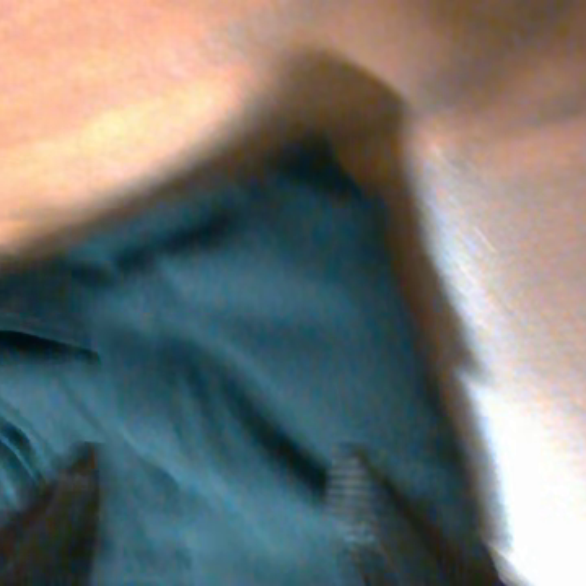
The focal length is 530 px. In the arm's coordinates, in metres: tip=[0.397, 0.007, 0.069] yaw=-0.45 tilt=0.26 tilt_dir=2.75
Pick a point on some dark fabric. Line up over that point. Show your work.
Dark fabric: pixel (197, 344)
Spot straight below the gripper: (280, 324)
Gap right in the image ≈ -0.025 m
Gap up in the image ≈ -0.011 m
Image right, in the arm's axes = (cos(yaw), sin(yaw)) = (cos(-0.45), sin(-0.45)) = (0.900, -0.435)
Image up, in the arm's axes = (-sin(yaw), cos(yaw)) = (0.435, 0.900)
Move = gap right × image right + gap up × image up = -0.025 × (0.900, -0.435) + (-0.011) × (0.435, 0.900) = (-0.027, 0.001) m
New position = tip + move = (0.397, 0.007) + (-0.027, 0.001) = (0.370, 0.008) m
Length of the move = √((-0.027)² + 0.001²) = 0.027 m
Lined up to begin with (within 0.02 m)? 0.027 ≥ 0.02, so no
